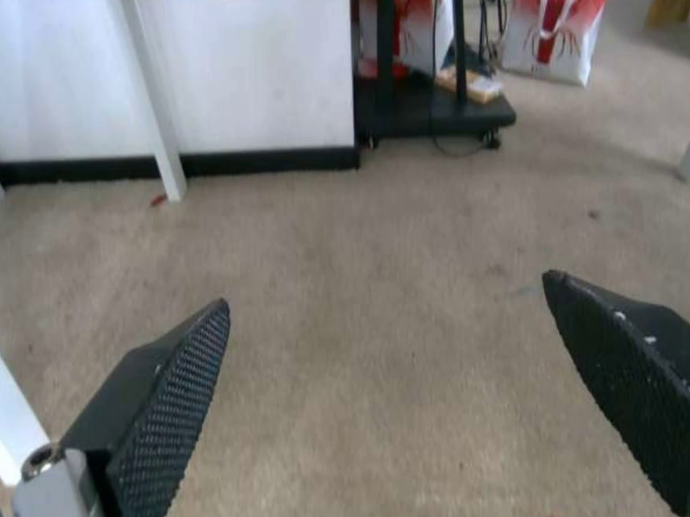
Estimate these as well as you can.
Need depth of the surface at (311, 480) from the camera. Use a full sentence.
The depth of the surface at (311, 480) is 45.7 centimetres.
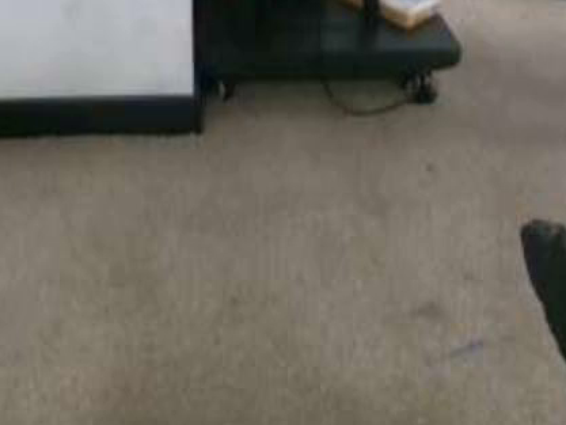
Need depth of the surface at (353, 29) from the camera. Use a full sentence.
The depth of the surface at (353, 29) is 108.4 centimetres.
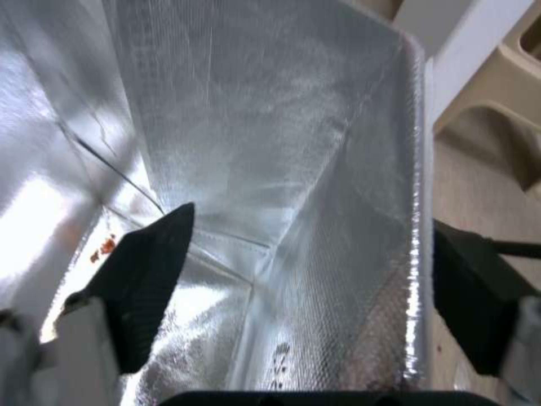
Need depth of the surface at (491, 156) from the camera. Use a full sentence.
The depth of the surface at (491, 156) is 48.5 centimetres.
